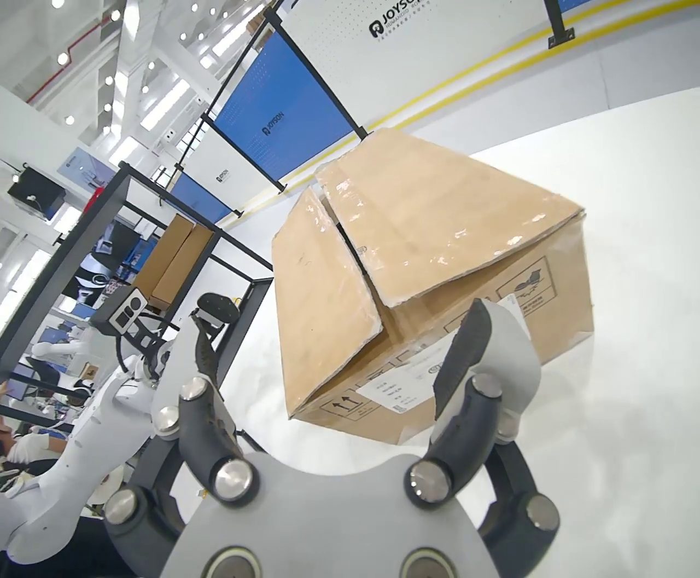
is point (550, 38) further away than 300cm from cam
No.

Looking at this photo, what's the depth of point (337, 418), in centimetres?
23.7cm.

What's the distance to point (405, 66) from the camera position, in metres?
1.767m.

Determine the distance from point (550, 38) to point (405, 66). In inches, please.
35.2in.

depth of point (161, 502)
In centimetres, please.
6.9cm.

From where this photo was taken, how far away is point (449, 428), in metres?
0.069m.

